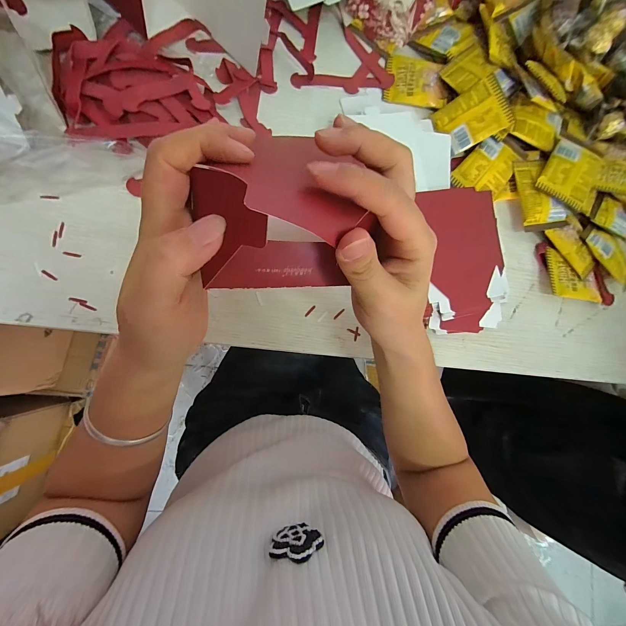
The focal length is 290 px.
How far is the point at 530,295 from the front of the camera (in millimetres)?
390

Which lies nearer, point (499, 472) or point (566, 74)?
point (566, 74)

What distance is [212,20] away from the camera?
1.122 ft

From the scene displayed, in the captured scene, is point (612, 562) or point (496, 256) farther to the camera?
point (612, 562)

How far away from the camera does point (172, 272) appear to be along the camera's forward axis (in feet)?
0.37

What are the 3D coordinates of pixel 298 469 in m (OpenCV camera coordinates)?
(-0.015, 0.163, 0.304)

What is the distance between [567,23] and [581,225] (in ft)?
0.80

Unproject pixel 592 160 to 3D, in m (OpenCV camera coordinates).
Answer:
(0.372, -0.203, 0.389)

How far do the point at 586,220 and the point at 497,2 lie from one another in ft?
1.01

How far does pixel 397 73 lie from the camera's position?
1.283 feet

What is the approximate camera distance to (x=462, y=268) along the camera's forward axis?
36.4 centimetres

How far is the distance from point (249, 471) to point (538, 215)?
1.523 feet

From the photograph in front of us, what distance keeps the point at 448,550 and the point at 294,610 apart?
13.4 cm

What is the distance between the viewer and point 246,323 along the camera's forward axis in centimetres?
32.7

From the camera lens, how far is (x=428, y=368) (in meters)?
0.23

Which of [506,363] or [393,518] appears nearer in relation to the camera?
[393,518]

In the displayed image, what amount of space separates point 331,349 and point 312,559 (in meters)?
0.19

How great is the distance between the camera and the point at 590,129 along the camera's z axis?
405 mm

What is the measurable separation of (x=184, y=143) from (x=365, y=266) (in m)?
0.10

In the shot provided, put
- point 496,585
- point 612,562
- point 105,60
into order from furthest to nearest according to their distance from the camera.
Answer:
point 612,562 > point 105,60 > point 496,585

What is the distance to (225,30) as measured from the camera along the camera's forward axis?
341 mm

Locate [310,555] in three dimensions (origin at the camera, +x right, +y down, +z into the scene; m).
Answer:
(-0.002, 0.151, 0.182)

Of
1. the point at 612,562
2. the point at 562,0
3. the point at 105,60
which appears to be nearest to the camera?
the point at 105,60
